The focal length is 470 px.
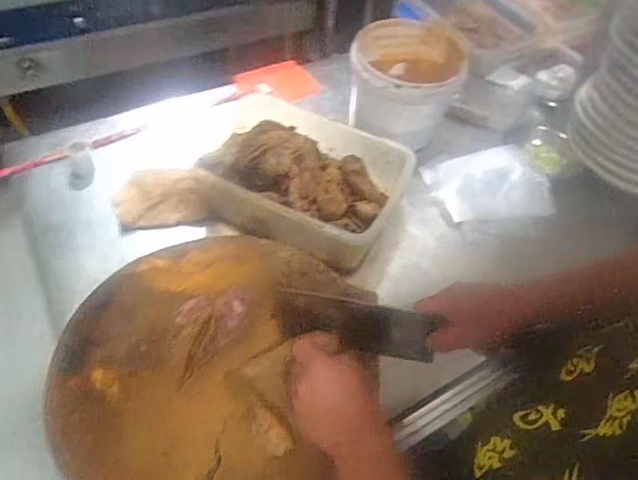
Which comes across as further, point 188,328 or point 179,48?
point 179,48

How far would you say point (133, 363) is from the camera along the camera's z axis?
0.58 metres

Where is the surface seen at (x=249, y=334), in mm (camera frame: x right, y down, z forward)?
(-90, 124, 612)

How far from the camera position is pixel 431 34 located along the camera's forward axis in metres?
0.97

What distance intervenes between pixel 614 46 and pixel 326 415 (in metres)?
0.83

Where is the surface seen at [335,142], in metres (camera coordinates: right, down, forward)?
(0.029, -0.179, 0.858)

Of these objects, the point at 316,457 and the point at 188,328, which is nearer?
the point at 316,457

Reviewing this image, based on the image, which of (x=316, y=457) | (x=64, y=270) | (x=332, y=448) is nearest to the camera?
(x=332, y=448)

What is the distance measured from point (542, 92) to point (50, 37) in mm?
1309

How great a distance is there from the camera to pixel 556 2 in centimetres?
121.7

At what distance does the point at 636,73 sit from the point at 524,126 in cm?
22.3

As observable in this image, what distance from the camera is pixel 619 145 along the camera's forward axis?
0.84 meters

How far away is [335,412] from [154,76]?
1.60m

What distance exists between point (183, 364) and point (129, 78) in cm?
137.9

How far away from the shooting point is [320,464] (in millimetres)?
517

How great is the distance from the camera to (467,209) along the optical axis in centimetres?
87.8

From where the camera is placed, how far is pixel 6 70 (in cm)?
139.1

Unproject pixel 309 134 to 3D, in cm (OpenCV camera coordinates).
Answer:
(-1.7, -19.6, 87.4)

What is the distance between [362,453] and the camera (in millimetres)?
467

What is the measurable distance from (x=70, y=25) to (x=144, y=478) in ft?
4.18

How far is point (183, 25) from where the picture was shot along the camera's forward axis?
147.9cm

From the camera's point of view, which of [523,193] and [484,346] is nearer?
[484,346]

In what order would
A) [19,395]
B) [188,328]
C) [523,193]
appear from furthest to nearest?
[19,395] > [523,193] > [188,328]
